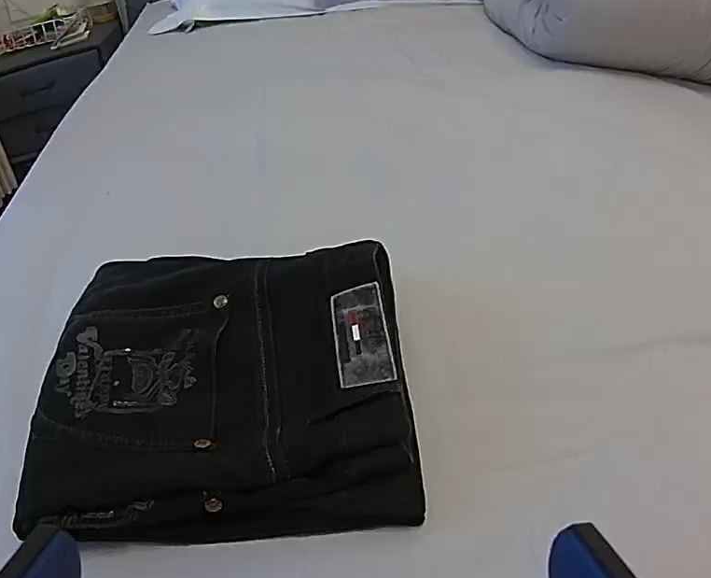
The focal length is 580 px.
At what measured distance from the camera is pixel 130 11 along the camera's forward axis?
1859 millimetres

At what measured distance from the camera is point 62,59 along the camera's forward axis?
1.68 meters

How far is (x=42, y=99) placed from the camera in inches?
68.93

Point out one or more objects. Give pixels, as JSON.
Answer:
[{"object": "bed", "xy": [592, 368]}, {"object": "folded black jeans", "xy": [221, 396]}]

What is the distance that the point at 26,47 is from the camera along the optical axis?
178.9cm

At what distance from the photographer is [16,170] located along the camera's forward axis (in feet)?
6.30
